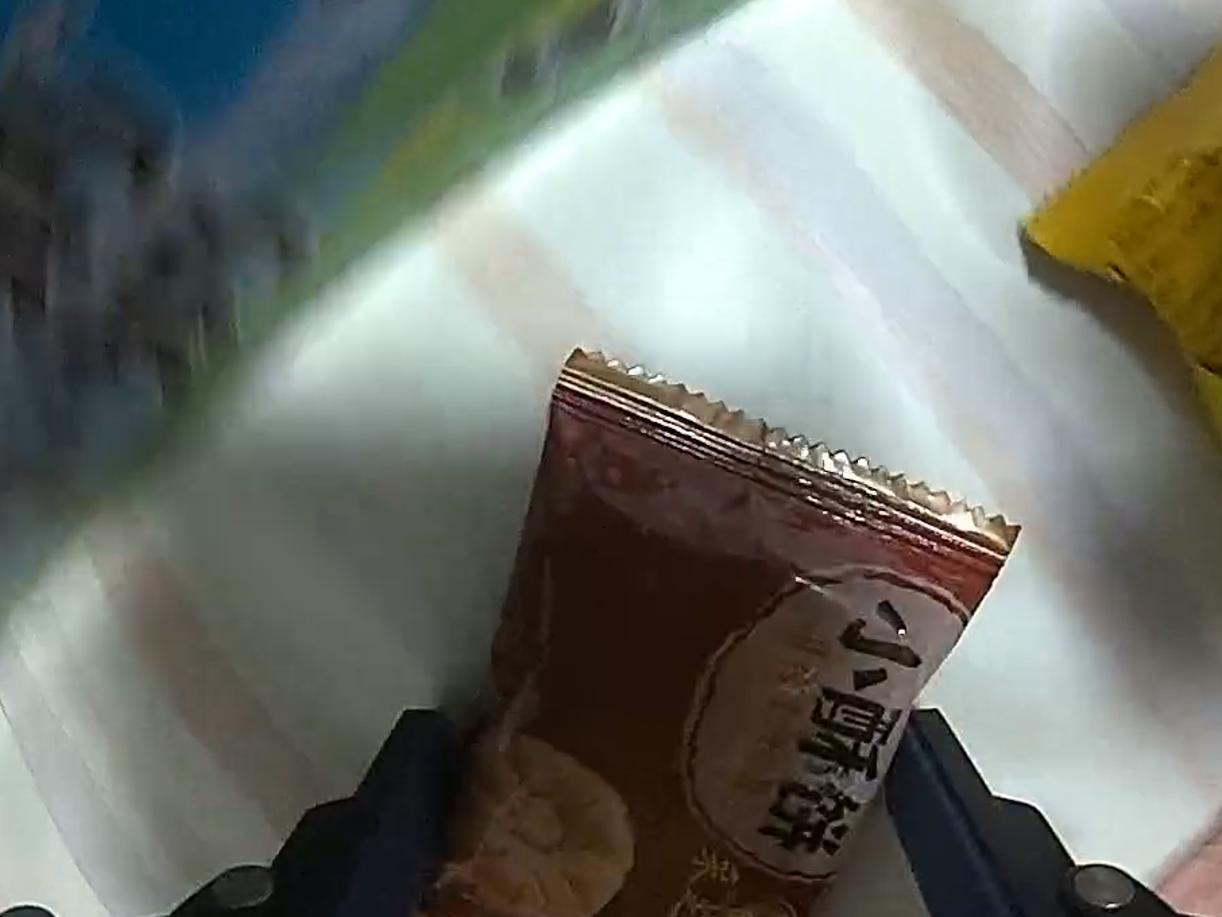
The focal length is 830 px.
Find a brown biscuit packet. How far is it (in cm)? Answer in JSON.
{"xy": [731, 611], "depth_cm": 9.9}
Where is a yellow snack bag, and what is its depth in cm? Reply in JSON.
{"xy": [1174, 209], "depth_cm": 10.3}
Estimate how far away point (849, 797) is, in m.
0.102
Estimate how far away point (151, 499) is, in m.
0.110
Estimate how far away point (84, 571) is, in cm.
10.9
